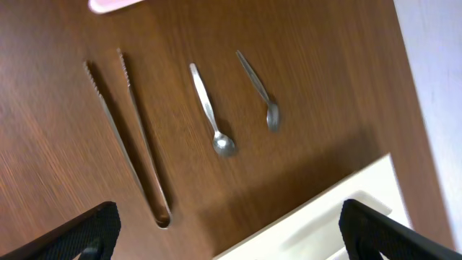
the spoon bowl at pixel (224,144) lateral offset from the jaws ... Left: 10mm
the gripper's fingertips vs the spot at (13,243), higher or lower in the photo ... Higher
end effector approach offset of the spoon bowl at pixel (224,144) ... 209mm
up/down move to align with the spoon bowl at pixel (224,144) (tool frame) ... Down: 86mm
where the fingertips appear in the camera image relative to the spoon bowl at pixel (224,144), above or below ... Below
